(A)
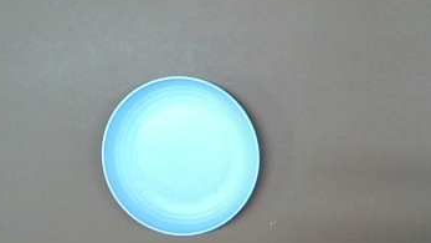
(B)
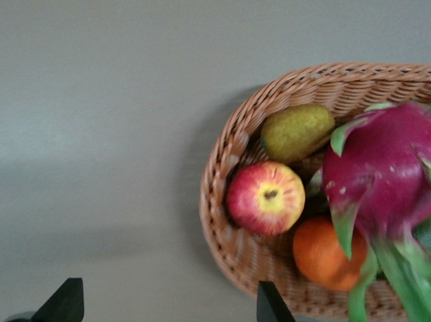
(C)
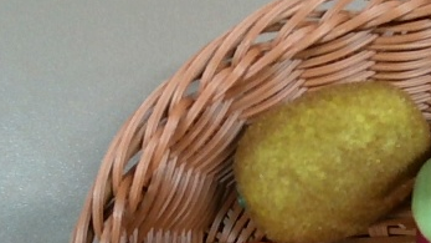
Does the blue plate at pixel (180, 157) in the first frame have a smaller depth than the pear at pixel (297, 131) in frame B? No.
